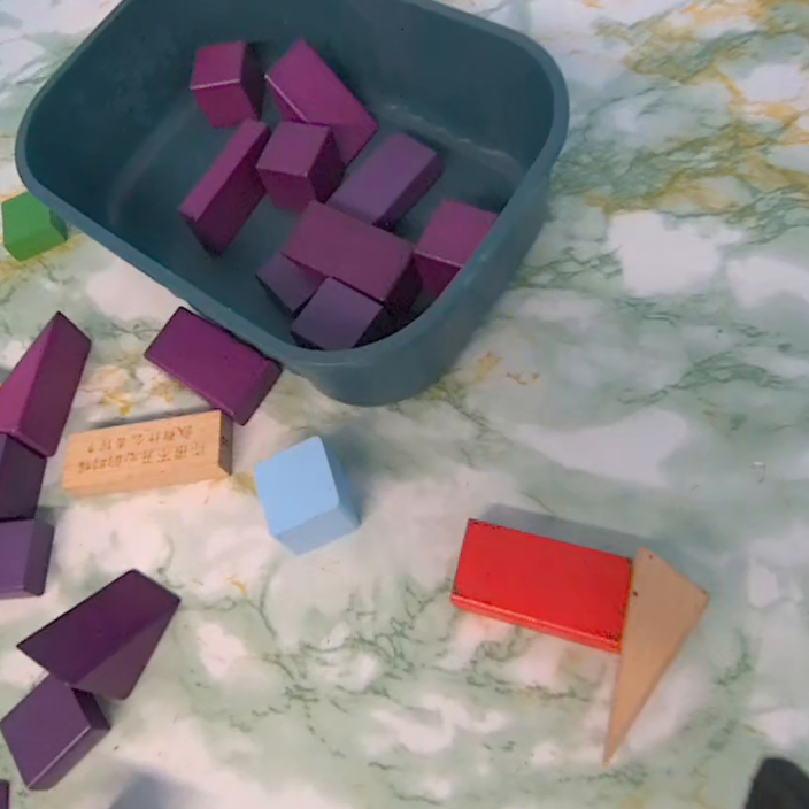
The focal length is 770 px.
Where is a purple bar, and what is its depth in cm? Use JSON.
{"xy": [225, 372], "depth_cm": 34.3}
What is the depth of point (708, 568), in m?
0.279
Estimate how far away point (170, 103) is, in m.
0.435
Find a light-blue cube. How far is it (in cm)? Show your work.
Location: (309, 502)
Edge pixels: (283, 452), (326, 544)
Apparent size = sqrt((326 - 283)^2 + (544 - 452)^2) = 102 px
Real size: about 3.8 cm
Distance from the camera = focal length * real size / apparent size = 770 * 3.8 / 102 = 28.7 cm
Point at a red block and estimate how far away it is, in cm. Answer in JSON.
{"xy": [539, 584], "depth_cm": 27.4}
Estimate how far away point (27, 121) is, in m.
0.369
